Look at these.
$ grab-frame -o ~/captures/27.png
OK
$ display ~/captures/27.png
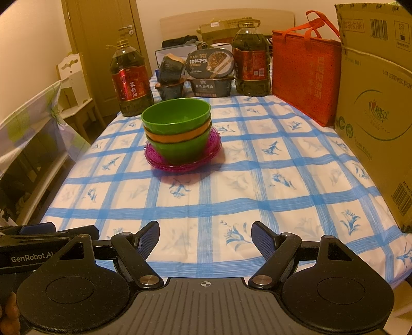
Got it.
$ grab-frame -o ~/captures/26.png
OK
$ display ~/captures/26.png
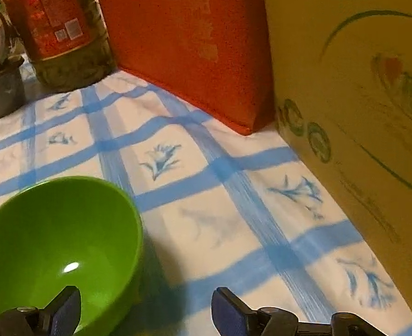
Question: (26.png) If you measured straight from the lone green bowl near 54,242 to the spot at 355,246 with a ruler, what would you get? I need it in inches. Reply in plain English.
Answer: Roughly 10.5 inches in a straight line.

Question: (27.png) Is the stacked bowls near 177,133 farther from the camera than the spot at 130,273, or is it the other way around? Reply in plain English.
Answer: The stacked bowls near 177,133 is farther.

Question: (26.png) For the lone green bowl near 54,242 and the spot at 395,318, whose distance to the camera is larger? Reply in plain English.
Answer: The lone green bowl near 54,242 is the more distant one.

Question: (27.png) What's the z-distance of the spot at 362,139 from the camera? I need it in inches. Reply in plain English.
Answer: That's 14.2 inches.

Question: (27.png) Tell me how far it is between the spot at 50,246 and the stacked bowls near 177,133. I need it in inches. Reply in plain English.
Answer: 11.5 inches or so.

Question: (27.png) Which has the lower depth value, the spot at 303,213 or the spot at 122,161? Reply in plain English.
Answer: The nearer one is the spot at 303,213.

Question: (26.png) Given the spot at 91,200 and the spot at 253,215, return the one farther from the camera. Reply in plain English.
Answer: I think the spot at 253,215.

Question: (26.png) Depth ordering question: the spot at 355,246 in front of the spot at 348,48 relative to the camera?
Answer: Nope

